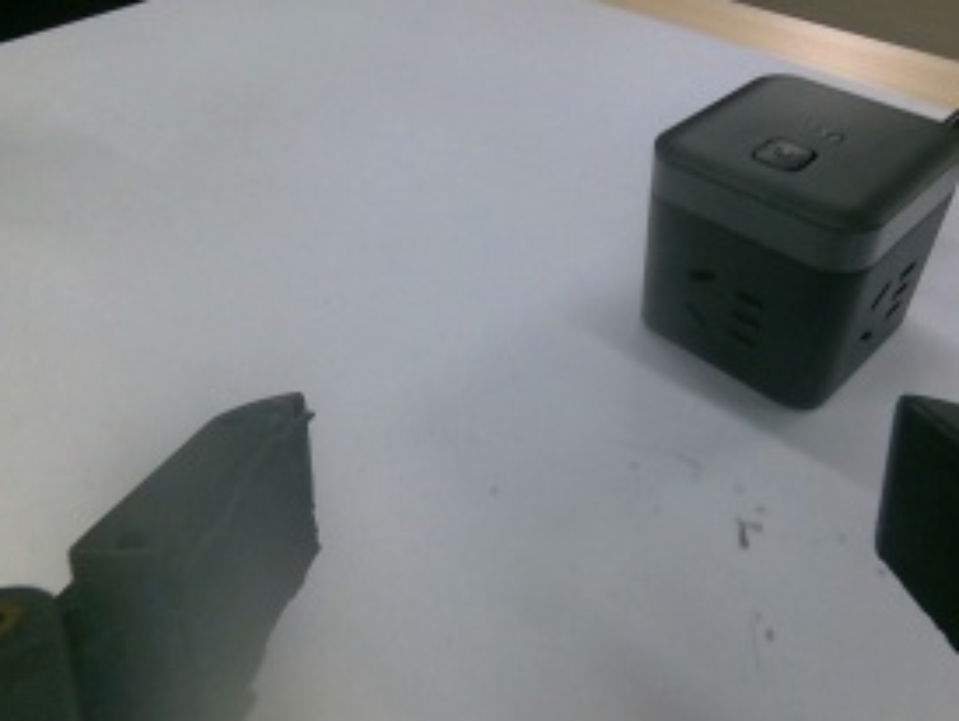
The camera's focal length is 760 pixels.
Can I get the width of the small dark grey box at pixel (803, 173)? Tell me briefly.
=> Close to 7.3 cm.
